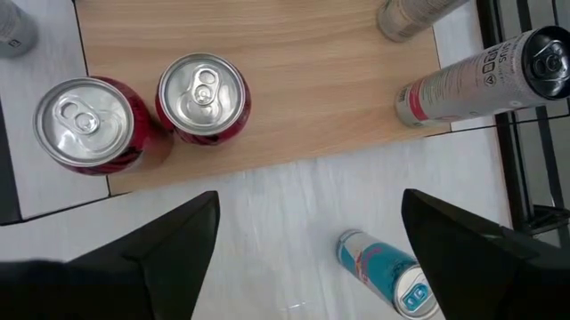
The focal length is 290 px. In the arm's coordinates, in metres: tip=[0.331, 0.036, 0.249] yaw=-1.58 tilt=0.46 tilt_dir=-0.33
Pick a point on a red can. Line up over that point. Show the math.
Red can: pixel (202, 101)
Going straight down, the gripper lands at: (259, 189)
Gap right in the image ≈ -0.051 m
Gap up in the image ≈ 0.062 m
Image right, in the arm's axes = (cos(yaw), sin(yaw)) = (cos(-1.58), sin(-1.58)) = (-0.009, -1.000)
Image up, in the arm's axes = (-sin(yaw), cos(yaw)) = (1.000, -0.009)
Move = gap right × image right + gap up × image up = -0.051 × (-0.009, -1.000) + 0.062 × (1.000, -0.009) = (0.062, 0.050) m
Goal = tip + move = (0.331, 0.036) + (0.062, 0.050) = (0.393, 0.086) m
Length of the move = √(0.062² + 0.050²) = 0.080 m
Lined up to begin with (within 0.02 m)? 0.080 ≥ 0.02, so no
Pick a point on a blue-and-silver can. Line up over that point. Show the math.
Blue-and-silver can: pixel (386, 269)
Going straight down, the gripper lands at: (259, 189)
Gap right in the image ≈ 0.113 m
Gap up in the image ≈ -0.072 m
Image right, in the arm's axes = (cos(yaw), sin(yaw)) = (cos(-1.58), sin(-1.58)) = (-0.009, -1.000)
Image up, in the arm's axes = (-sin(yaw), cos(yaw)) = (1.000, -0.009)
Move = gap right × image right + gap up × image up = 0.113 × (-0.009, -1.000) + (-0.072) × (1.000, -0.009) = (-0.073, -0.112) m
Goal = tip + move = (0.331, 0.036) + (-0.073, -0.112) = (0.258, -0.076) m
Length of the move = √((-0.073)² + (-0.112)²) = 0.134 m
Lined up to begin with (within 0.02 m)? 0.134 ≥ 0.02, so no
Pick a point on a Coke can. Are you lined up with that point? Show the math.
Coke can: pixel (100, 136)
Going straight down, the gripper lands at: (259, 189)
Gap right in the image ≈ -0.111 m
Gap up in the image ≈ 0.037 m
Image right, in the arm's axes = (cos(yaw), sin(yaw)) = (cos(-1.58), sin(-1.58)) = (-0.009, -1.000)
Image up, in the arm's axes = (-sin(yaw), cos(yaw)) = (1.000, -0.009)
Move = gap right × image right + gap up × image up = -0.111 × (-0.009, -1.000) + 0.037 × (1.000, -0.009) = (0.038, 0.111) m
Goal = tip + move = (0.331, 0.036) + (0.038, 0.111) = (0.369, 0.147) m
Length of the move = √(0.038² + 0.111²) = 0.117 m
Lined up (within 0.02 m)? 0.117 ≥ 0.02, so no
